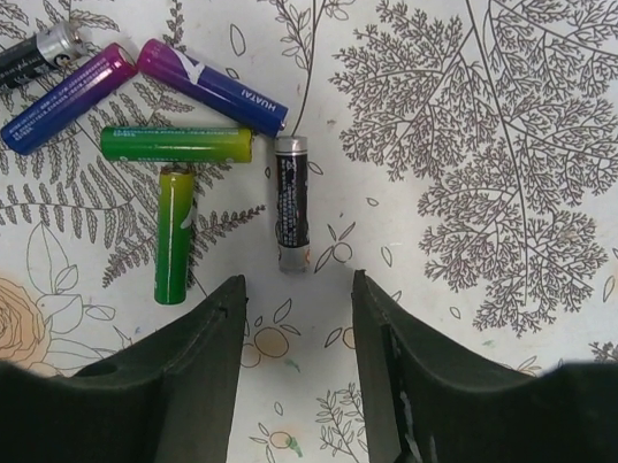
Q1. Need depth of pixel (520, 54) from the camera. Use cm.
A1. 13 cm.

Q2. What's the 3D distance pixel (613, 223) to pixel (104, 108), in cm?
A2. 17 cm.

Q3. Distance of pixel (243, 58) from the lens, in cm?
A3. 13 cm.

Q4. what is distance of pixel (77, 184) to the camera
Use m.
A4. 0.14 m.

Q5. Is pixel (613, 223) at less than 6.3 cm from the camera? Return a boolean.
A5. False

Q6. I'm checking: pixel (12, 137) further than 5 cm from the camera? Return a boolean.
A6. True

